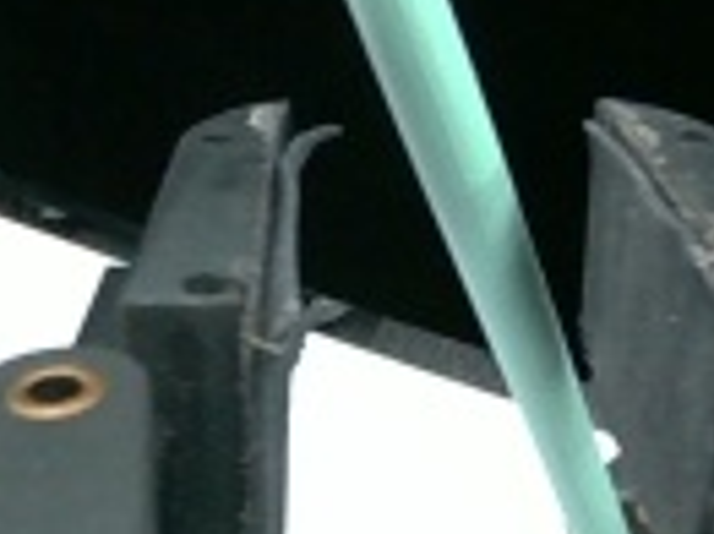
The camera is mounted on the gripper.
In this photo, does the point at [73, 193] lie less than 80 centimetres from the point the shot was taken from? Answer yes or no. No
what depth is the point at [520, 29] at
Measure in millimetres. Its depth is about 1066 millimetres.
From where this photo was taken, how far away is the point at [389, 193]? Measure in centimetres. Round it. It's about 121 centimetres away.
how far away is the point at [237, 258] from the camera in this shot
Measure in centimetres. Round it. Estimated at 8 centimetres.
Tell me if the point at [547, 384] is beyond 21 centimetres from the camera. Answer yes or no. No
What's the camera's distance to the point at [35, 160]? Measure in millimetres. It's 1386 millimetres away.
